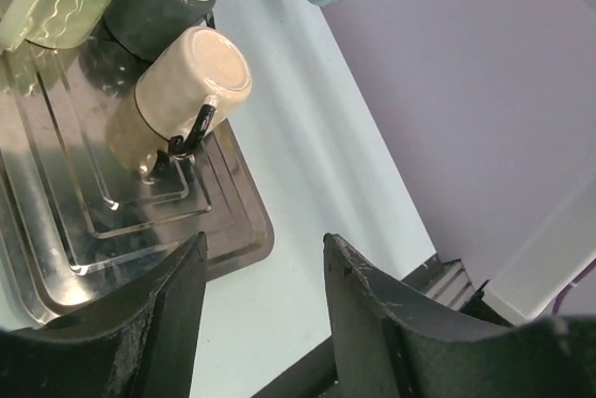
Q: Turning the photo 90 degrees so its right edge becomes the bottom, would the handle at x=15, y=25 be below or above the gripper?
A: Above
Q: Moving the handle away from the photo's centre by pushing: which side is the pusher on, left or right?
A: Right
